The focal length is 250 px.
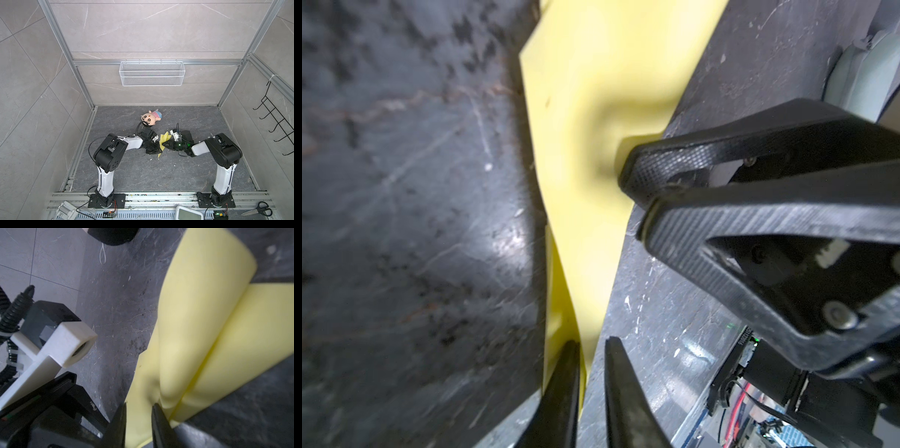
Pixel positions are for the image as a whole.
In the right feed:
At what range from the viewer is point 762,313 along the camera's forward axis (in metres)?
0.08

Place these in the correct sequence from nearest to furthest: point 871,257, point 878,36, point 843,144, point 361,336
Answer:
1. point 361,336
2. point 871,257
3. point 843,144
4. point 878,36

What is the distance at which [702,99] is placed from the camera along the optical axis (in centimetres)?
10.6

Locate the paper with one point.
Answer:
(584, 97)

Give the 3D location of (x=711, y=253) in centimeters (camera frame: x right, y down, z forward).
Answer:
(3.0, 0.7, 6.9)

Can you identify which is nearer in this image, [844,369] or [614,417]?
[614,417]

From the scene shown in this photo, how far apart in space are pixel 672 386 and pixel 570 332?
0.555 feet

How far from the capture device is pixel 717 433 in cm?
42.3

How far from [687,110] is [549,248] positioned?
0.07 m

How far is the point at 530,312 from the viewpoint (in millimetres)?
77

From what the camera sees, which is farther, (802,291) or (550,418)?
(802,291)

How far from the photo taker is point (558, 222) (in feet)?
0.24

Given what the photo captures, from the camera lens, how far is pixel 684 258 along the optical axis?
2.65 inches

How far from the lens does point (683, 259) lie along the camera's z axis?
0.221 feet

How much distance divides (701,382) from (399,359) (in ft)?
1.03

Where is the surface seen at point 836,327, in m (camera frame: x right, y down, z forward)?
(0.067, 0.027, 0.075)

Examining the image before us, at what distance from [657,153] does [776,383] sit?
1.369 feet

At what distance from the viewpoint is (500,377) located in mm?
77
